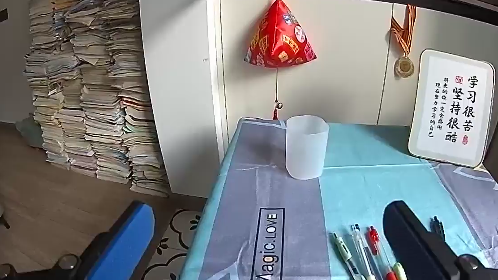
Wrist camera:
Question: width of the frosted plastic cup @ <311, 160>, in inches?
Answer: 2.7 inches

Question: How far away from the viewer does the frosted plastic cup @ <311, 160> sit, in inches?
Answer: 18.5 inches

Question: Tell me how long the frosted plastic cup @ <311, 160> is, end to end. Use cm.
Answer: 11.5 centimeters

